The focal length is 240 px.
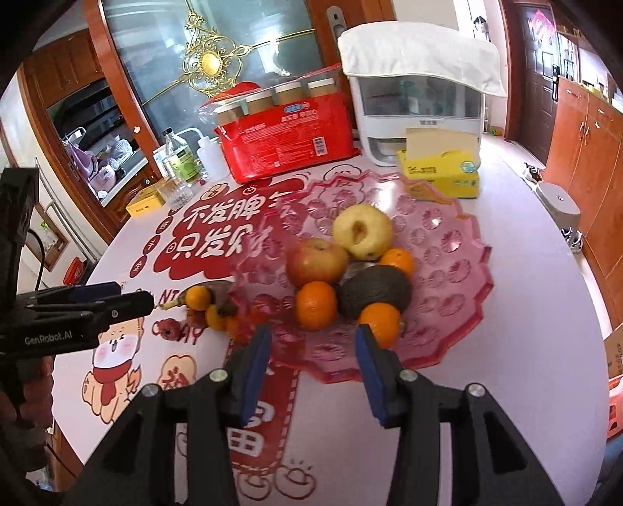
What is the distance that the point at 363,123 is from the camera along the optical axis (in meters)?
0.37

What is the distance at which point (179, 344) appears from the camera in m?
0.29

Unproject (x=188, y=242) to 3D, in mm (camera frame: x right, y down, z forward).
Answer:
(-252, -52, 435)

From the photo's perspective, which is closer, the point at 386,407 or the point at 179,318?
the point at 386,407

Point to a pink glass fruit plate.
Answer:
(448,241)

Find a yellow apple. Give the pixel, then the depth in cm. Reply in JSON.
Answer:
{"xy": [362, 232], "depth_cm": 26.4}

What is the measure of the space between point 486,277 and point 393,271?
0.09 m

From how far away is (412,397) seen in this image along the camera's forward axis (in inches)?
2.57

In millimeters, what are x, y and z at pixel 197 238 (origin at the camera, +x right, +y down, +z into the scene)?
(-229, -58, 433)

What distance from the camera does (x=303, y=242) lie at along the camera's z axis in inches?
10.27

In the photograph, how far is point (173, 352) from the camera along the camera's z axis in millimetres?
280

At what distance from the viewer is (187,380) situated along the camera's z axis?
0.25 metres

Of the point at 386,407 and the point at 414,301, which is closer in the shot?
the point at 386,407

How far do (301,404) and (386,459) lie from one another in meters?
0.10

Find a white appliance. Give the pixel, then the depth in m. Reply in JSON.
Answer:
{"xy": [421, 101], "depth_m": 0.312}

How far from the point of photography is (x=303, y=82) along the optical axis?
38.1 centimetres

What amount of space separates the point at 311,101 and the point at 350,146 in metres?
0.14

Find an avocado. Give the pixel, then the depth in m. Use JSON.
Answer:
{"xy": [376, 291], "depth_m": 0.208}

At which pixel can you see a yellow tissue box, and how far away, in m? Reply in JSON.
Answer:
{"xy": [440, 171], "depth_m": 0.310}

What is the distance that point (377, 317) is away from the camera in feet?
0.61

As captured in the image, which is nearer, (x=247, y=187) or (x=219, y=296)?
(x=219, y=296)

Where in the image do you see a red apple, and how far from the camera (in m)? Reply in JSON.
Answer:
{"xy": [316, 261], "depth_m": 0.241}

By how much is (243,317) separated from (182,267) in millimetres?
255
